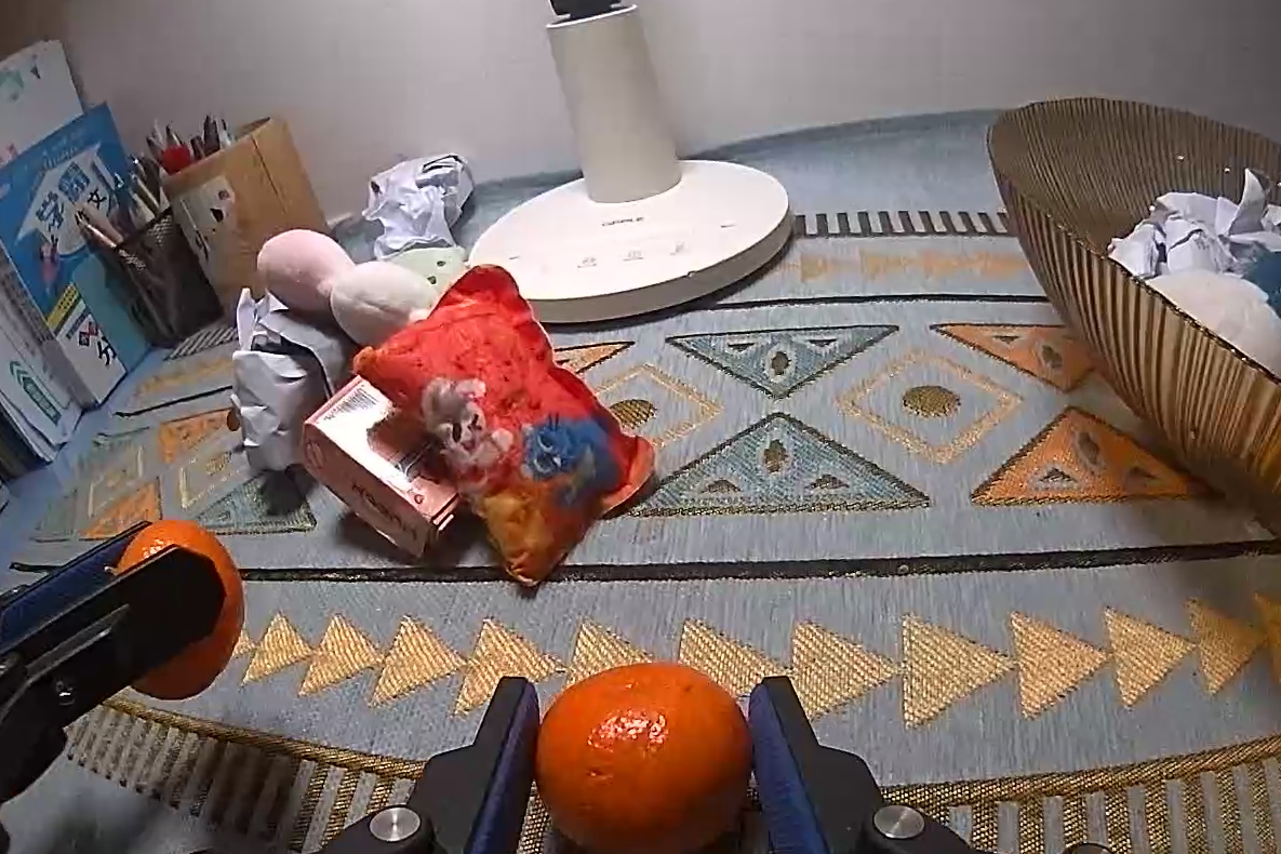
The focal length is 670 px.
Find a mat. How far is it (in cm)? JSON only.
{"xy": [849, 427], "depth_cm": 19.3}
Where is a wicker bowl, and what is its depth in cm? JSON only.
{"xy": [1205, 397], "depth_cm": 9.8}
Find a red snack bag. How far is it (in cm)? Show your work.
Pixel: (511, 417)
Endpoints: (441, 474), (573, 373)
Apparent size = √((573 − 441)² + (474 − 373)²) = 166 px
Physical size ≈ 4.7 cm
Distance from the camera = focal length × physical size / apparent size = 670 × 4.7 / 166 = 19.0 cm
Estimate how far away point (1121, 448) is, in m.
0.164
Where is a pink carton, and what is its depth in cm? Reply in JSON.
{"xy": [376, 467], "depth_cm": 18.1}
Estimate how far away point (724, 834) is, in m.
0.124
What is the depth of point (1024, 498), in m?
0.161
